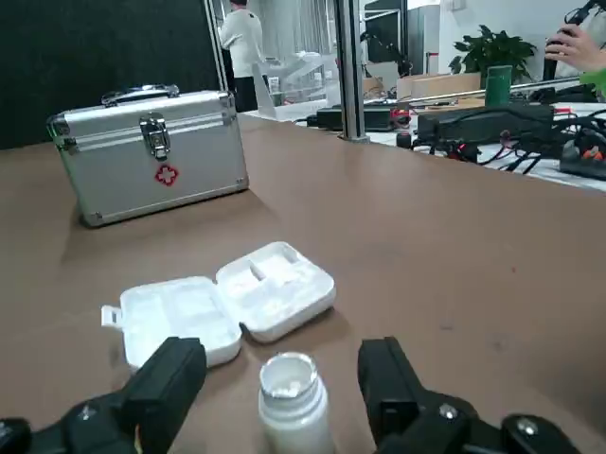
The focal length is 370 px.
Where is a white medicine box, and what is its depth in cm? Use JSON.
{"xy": [222, 307], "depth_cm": 28.9}
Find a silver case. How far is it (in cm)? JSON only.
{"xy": [152, 156], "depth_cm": 52.5}
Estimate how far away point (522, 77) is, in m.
3.413
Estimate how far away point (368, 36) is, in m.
1.665
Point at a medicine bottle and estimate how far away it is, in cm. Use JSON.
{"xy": [294, 407], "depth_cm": 15.8}
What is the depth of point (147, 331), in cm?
26.3
